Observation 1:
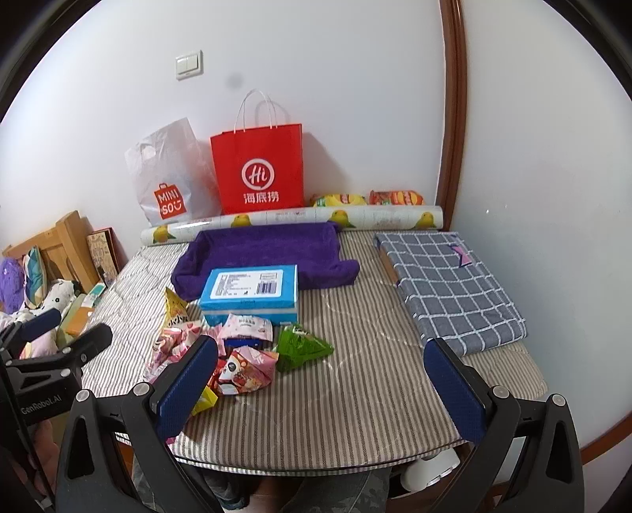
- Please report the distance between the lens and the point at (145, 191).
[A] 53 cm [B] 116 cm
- A
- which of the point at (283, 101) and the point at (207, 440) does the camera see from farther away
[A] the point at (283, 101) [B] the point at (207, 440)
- A
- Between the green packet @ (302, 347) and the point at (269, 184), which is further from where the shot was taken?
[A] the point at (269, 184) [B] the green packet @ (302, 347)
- A
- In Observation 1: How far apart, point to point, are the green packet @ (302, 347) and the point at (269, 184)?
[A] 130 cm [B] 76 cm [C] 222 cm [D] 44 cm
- D
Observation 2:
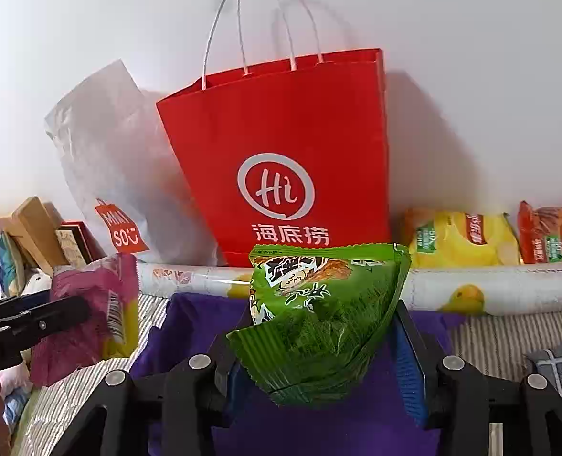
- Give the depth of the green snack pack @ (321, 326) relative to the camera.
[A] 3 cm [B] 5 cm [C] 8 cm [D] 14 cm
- C
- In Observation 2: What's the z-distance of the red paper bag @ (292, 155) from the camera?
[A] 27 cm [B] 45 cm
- A
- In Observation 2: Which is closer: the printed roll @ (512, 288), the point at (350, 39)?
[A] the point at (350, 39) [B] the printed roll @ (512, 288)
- B
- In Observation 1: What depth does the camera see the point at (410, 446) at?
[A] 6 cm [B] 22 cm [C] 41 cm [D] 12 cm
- B
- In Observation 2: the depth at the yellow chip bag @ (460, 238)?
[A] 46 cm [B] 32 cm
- B
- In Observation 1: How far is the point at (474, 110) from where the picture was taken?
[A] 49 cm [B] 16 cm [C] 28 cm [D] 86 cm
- A
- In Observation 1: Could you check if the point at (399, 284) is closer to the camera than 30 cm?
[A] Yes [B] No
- B
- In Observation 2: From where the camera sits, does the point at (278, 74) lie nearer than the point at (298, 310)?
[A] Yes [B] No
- B
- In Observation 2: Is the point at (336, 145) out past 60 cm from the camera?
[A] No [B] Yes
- A
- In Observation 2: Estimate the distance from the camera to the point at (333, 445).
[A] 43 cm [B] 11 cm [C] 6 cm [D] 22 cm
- D
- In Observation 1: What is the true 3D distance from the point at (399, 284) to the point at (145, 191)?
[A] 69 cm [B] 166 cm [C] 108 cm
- A
